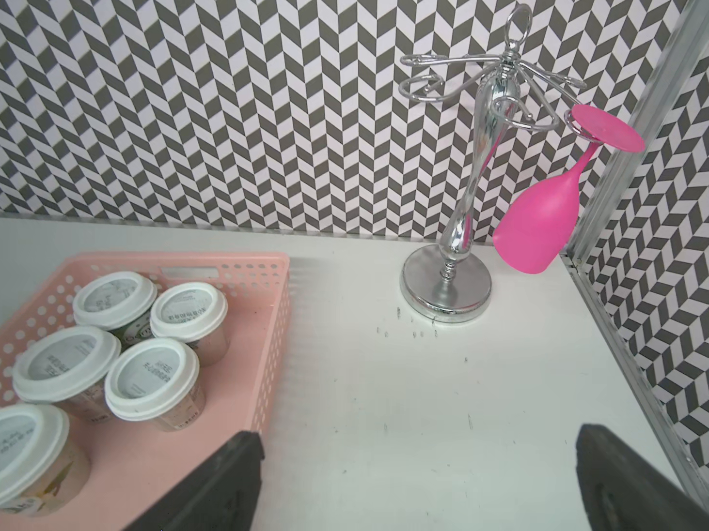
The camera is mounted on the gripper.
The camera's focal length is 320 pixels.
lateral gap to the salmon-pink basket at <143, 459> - 25.3 cm left
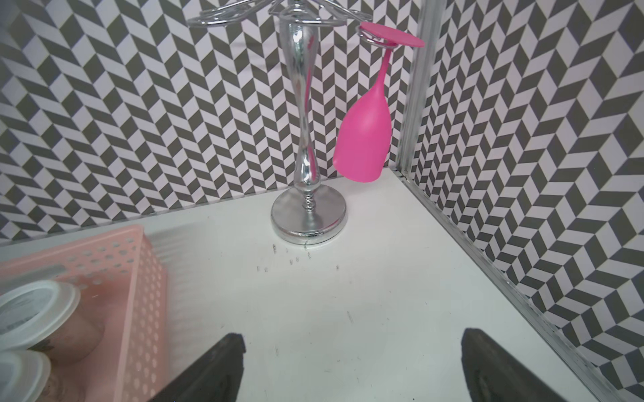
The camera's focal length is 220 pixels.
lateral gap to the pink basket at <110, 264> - 30.4 cm left
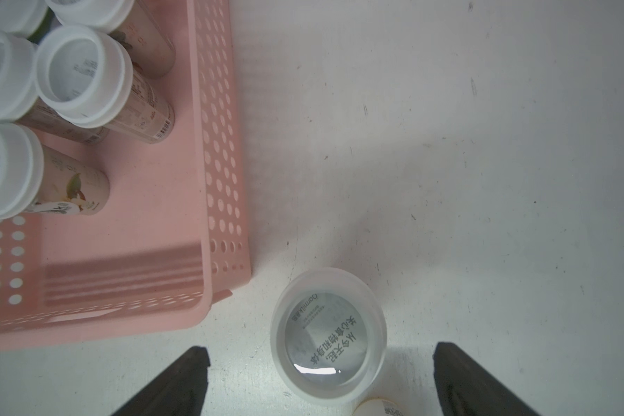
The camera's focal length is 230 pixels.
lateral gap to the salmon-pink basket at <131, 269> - 18.0 cm left
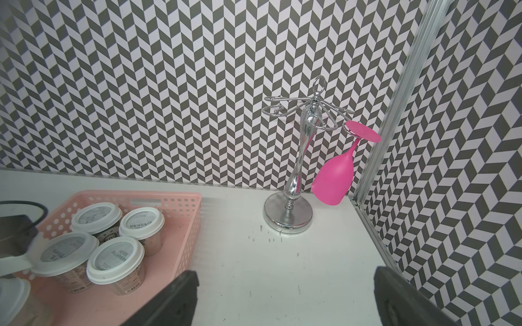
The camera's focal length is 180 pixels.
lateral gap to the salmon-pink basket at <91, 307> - 30.7 cm left
